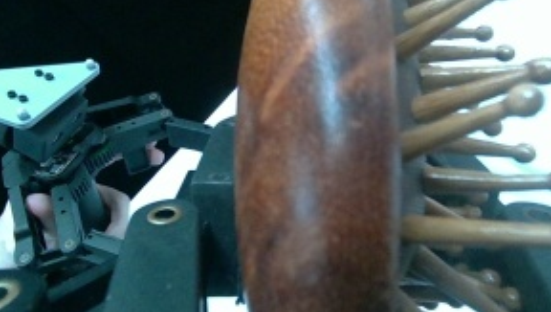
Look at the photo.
Input: Is pixel x=69, y=205 less than 60 cm from the camera? True or false?
Output: True
Input: I need to know if pixel x=69, y=33 is closer than 68 cm to the camera. True or false?
Output: False
Input: Which is the far one, pixel x=127, y=144 or pixel x=25, y=43? Reply in plain English.
Output: Of the pair pixel x=127, y=144 and pixel x=25, y=43, the one farther out is pixel x=25, y=43.
Input: Who is nearer to the camera, pixel x=20, y=64 or pixel x=16, y=117? Reply in plain English.
Output: For pixel x=20, y=64 versus pixel x=16, y=117, closer to the camera is pixel x=16, y=117.
Input: Tell me how far into the scene pixel x=117, y=73 sits, measured from the camera. Give it in centimetres. Reply in plain English.
Output: The distance from the camera to pixel x=117, y=73 comes out to 115.2 cm.
